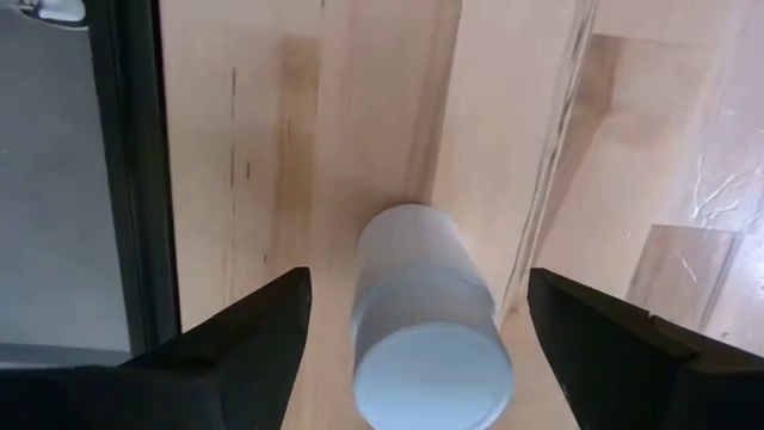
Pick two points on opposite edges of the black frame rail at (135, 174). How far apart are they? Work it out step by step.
Real size: about 2.2 cm
Edges: (108, 178), (167, 170)
Apparent size = sqrt((167 - 108)^2 + (178 - 170)^2) = 60 px
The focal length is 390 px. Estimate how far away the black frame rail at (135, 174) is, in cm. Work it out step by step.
Depth = focal length * real size / apparent size = 390 * 2.2 / 60 = 14.3 cm
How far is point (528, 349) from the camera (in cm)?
16.9
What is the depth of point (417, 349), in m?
0.08
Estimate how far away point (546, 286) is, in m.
0.10
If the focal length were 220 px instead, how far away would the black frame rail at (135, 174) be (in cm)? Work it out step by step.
Depth = focal length * real size / apparent size = 220 * 2.2 / 60 = 8.1 cm
